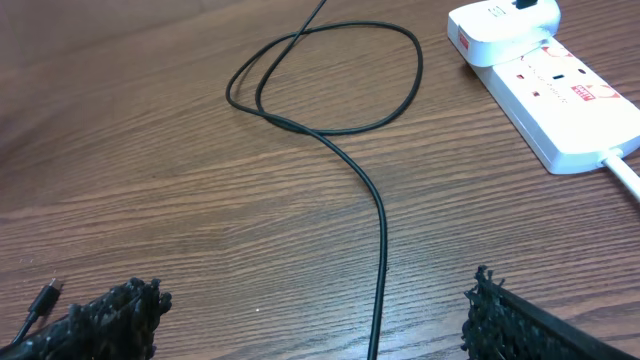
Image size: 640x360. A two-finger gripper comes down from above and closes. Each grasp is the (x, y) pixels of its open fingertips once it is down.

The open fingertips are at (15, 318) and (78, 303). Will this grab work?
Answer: Yes

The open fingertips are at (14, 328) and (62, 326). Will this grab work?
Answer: Yes

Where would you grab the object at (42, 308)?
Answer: [[18, 355], [71, 270]]

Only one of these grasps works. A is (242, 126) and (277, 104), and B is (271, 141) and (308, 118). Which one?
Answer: B

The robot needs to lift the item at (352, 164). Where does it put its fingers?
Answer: [[285, 142], [310, 123]]

